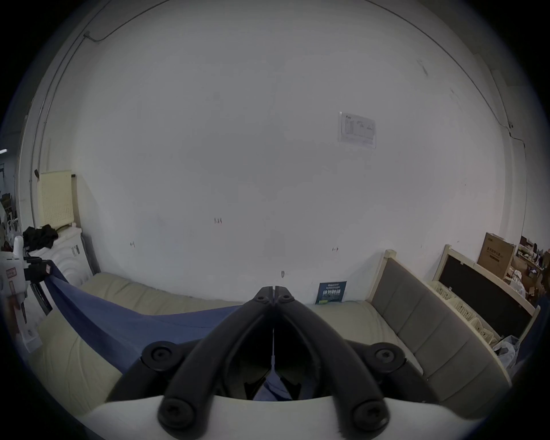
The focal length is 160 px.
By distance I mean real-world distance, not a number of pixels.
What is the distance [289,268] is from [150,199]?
0.855 meters

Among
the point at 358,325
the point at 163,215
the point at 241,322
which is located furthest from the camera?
the point at 163,215

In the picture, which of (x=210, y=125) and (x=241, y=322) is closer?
(x=241, y=322)

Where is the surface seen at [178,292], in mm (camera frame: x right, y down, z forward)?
(-606, 455, 847)

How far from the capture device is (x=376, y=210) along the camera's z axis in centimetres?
80.1

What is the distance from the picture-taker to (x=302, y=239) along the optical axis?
2.681 ft

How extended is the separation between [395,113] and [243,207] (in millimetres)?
1067

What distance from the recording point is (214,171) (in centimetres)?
71.4

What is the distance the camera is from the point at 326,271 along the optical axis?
2.846ft

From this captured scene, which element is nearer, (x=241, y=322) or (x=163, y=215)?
(x=241, y=322)

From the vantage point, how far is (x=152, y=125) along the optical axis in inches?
24.20

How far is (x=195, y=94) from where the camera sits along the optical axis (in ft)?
1.969

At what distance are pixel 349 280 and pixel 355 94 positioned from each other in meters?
1.089

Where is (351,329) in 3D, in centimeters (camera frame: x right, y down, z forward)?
(37.9, 54.4, 63.6)

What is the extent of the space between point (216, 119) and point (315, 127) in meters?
0.480

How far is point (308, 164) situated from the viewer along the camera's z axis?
29.01 inches

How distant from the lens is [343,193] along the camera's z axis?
2.543ft

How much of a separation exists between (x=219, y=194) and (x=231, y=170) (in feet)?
0.404

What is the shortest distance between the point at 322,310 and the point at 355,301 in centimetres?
23.1

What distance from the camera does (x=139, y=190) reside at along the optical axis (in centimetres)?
69.6

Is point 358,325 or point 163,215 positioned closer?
point 358,325

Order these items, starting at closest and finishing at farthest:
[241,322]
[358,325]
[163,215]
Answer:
[241,322] < [358,325] < [163,215]

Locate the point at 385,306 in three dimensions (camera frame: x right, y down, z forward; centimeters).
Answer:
(58.0, 45.4, 64.9)
